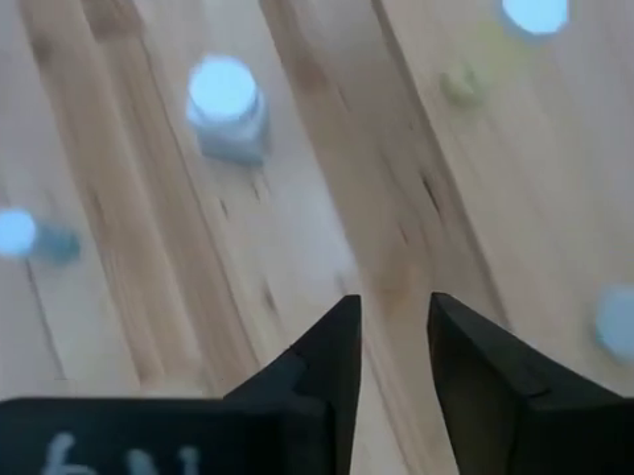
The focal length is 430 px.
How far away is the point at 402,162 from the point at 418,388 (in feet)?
0.595

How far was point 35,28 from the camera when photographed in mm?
344

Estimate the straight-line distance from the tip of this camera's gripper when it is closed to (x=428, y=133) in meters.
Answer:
0.125

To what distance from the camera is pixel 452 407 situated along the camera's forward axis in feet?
0.274

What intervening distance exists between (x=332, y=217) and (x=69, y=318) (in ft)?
0.656

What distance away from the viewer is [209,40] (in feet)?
1.165

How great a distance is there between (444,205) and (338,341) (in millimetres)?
296

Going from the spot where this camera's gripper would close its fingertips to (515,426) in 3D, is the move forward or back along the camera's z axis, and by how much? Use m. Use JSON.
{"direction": "back", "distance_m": 0.051}

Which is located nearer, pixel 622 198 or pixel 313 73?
pixel 622 198

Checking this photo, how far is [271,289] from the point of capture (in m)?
0.328

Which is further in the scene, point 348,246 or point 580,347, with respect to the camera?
point 348,246

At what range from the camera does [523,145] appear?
8.02 inches

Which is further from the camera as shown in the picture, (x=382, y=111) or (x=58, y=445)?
(x=382, y=111)

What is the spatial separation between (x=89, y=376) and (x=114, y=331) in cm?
3.3

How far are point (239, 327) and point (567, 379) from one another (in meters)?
0.281

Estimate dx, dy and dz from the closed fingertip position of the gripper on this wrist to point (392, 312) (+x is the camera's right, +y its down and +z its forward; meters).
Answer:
(0.040, 0.039, 0.225)

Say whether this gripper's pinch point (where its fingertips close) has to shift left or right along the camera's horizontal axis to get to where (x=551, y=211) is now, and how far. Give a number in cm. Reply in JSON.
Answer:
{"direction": "right", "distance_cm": 9.4}

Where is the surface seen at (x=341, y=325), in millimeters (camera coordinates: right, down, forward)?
(5, 17, 84)

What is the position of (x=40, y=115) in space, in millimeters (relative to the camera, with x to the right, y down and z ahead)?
(-203, -90, 334)

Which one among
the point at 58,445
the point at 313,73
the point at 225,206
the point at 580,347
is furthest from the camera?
the point at 313,73

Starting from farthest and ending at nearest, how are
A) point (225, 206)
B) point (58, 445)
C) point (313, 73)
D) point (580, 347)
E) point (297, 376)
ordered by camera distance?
point (313, 73) > point (225, 206) > point (580, 347) > point (297, 376) > point (58, 445)

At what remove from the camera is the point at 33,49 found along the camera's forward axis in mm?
341

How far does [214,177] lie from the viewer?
33.8 centimetres

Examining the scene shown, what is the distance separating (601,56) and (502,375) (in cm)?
23.1

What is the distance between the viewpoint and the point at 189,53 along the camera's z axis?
1.154 ft

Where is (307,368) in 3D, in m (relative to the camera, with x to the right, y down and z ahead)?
(-0.001, 0.020, 0.067)

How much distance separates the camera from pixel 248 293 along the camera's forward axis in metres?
0.326
